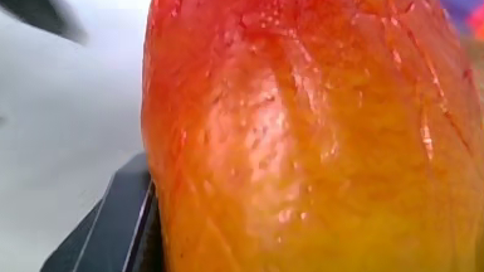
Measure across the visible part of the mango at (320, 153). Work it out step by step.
Real size ≈ 4.5 cm
Opposite edges: (152, 176), (483, 131)
Size in the image = √((483 - 152)² + (176 - 131)²) = 334 px
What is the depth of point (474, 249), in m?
0.062
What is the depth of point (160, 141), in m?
0.067
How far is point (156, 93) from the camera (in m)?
0.069
